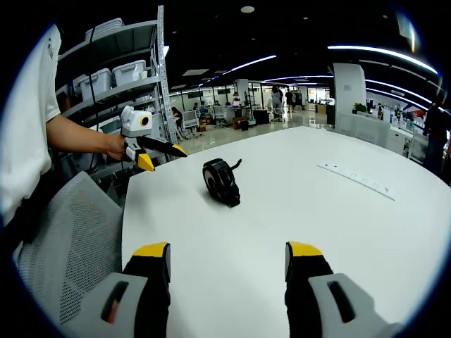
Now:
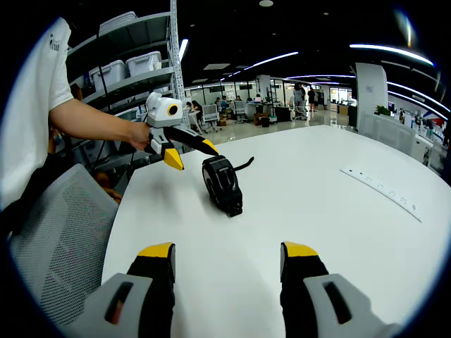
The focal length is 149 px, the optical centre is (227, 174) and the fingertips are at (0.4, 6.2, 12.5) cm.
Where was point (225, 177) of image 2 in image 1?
[225, 175]
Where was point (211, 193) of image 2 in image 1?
[212, 190]
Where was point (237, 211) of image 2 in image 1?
[236, 202]
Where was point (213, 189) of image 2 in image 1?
[215, 186]
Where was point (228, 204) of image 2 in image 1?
[228, 197]
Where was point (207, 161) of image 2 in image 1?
[208, 163]
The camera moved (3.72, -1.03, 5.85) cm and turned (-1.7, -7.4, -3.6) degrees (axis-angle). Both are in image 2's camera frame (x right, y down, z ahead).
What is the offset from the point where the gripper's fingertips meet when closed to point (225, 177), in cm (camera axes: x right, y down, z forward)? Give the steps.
Same point in image 1: (225, 175)
Lens distortion: small
Without the rotation = (225, 175) rotated by (1.7, 7.4, 3.6) degrees = (244, 171)
Disparity in x = 244 − 225 = 19 px
Pixels from centre = 244 − 227 = 17 px
Depth = (focal length × move right − pixels from centre × move ahead) / disparity = (149 × 3.72 − 17 × 5.85) / 19 = (554.28 − 99.45) / 19 = 454.83 / 19 = 23.9 cm
Right of the camera = (x − centre x) × depth / focal length = (225 − 227) × 23.9 / 149 = -0.3 cm
Down from the camera = (y − centre y) × depth / focal length = (177 − 174) × 23.9 / 149 = 0.5 cm
Offset = (right, down, depth) − fingertips = (-0.3, 0.5, 23.9) − (0.4, 6.2, 12.5) = (-0.7, -5.7, 11.4) cm
Between the fingers? no
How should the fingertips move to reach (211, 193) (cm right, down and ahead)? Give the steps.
Same point in image 1: (212, 190)
Lens distortion: small
Without the rotation = (212, 190) rotated by (1.7, 7.4, 3.6) degrees = (230, 185)
Disparity in x = 230 − 211 = 19 px
Pixels from centre = 230 − 227 = 3 px
Depth = (focal length × move right − pixels from centre × move ahead) / disparity = (149 × 3.72 − 3 × 5.85) / 19 = (554.28 − 17.55) / 19 = 536.73 / 19 = 28.2 cm
Right of the camera ≈ -3.1 cm
Down from the camera ≈ 3.8 cm
Offset = (right, down, depth) − fingertips = (-3.1, 3.8, 28.2) − (0.4, 6.2, 12.5) = (-3.5, -2.4, 15.7) cm
Between the fingers? no
